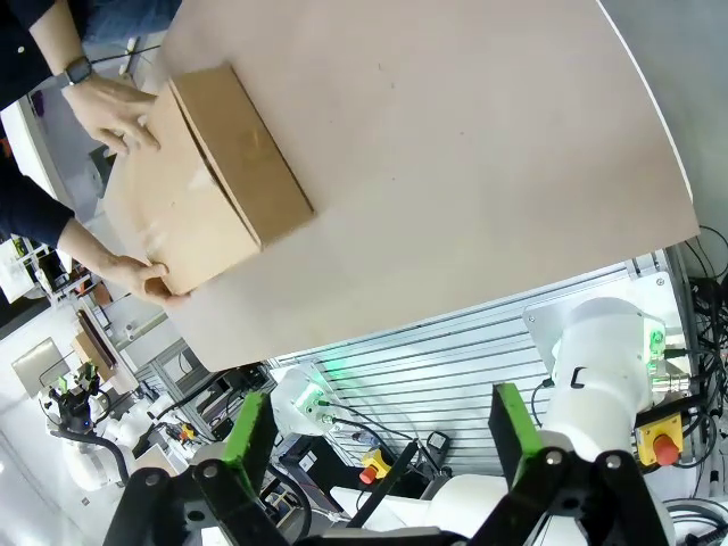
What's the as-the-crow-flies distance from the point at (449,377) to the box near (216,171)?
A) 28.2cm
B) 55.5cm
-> B
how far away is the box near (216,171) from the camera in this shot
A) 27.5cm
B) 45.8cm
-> B
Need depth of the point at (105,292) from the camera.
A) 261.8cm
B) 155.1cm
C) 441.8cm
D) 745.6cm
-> C
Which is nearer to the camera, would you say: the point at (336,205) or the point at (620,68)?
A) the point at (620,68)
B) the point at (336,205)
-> A
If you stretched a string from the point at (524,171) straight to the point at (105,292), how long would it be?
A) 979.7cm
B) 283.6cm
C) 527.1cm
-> C
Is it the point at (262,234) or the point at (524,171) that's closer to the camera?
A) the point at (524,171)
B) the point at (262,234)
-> A
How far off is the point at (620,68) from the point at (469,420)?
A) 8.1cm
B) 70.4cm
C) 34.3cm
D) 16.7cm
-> B
